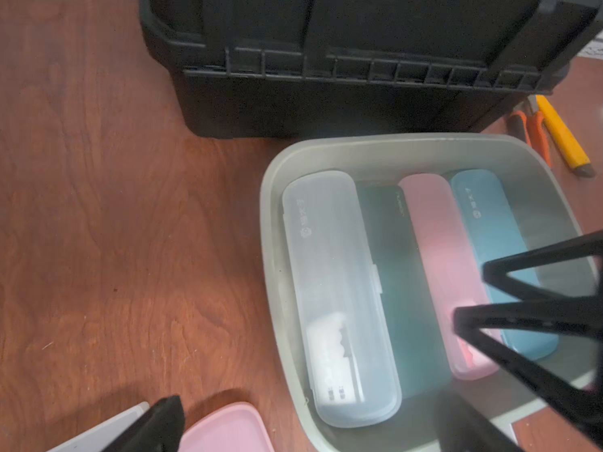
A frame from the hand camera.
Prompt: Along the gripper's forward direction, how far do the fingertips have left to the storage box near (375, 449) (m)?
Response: 0.056m from the fingertips.

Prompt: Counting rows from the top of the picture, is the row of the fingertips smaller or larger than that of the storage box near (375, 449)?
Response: The row number is smaller for the fingertips.

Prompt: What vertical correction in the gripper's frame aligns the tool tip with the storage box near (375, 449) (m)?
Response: You'd move 0.127m down.

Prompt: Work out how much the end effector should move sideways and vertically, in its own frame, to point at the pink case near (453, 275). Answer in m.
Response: Go 0.159m right and 0.074m down.

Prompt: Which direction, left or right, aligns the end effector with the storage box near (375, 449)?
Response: Right, no doubt.

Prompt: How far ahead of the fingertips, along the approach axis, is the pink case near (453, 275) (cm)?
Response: Approximately 19.7cm.

